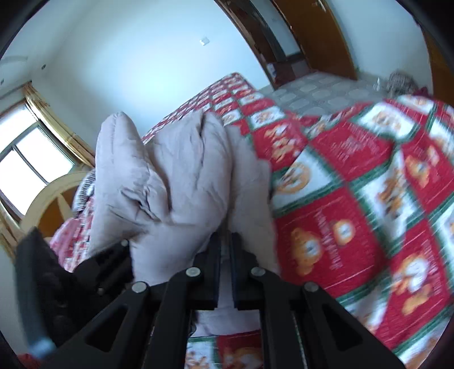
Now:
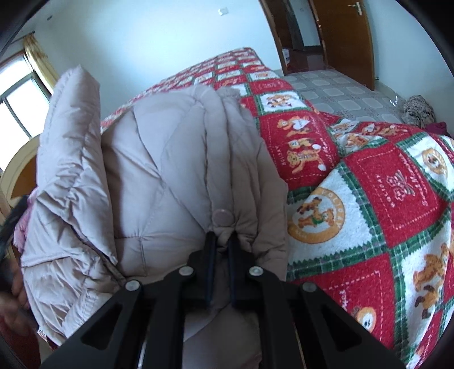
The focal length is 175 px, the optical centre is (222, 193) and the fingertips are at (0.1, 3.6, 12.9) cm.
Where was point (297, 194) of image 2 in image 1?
[282, 172]
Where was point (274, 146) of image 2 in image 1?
[264, 149]
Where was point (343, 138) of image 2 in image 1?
[315, 130]
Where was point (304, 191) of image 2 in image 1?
[286, 169]
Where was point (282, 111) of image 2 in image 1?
[267, 124]
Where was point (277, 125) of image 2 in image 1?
[265, 135]
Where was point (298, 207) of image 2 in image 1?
[282, 178]
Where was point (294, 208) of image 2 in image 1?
[280, 179]
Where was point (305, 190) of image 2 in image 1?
[286, 168]
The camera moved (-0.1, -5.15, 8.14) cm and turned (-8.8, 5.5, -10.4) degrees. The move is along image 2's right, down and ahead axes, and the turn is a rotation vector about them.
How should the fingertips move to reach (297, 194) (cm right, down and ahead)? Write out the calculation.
Same point in image 1: (282, 172)
Lens distortion: small
Corrected for the turn = (282, 172) rotated by (8.8, -5.5, 10.4) degrees = (270, 155)
Disparity in y = 155 - 194 = -39 px
Pixels from centre = 155 - 193 = -38 px
Depth = (focal length * move down - pixels from centre * move ahead) / disparity = (175 * (-5.15) - (-38) * 8.14) / (-39) = (-901.25 - (-309.32)) / (-39) = -591.93 / (-39) = 15.2 cm
Right of the camera ~ 7.0 cm
Down from the camera ~ 0.1 cm
From the fingertips = (right, down, depth) - fingertips = (7.0, 0.1, 15.2) - (0.1, 3.6, 12.9) = (6.9, -3.5, 2.3) cm
Between the fingers? no
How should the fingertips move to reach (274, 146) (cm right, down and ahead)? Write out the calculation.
Same point in image 1: (264, 149)
Lens distortion: small
Corrected for the turn = (264, 149) rotated by (8.8, -5.5, 10.4) degrees = (258, 128)
Disparity in y = 128 - 146 = -18 px
Pixels from centre = 128 - 193 = -65 px
Depth = (focal length * move down - pixels from centre * move ahead) / disparity = (175 * (-5.15) - (-65) * 8.14) / (-18) = (-901.25 - (-529.1)) / (-18) = -372.15 / (-18) = 20.7 cm
Right of the camera ~ 6.6 cm
Down from the camera ~ -6.0 cm
From the fingertips = (right, down, depth) - fingertips = (6.6, -6.0, 20.7) - (0.1, 3.6, 12.9) = (6.5, -9.6, 7.8) cm
Between the fingers? no
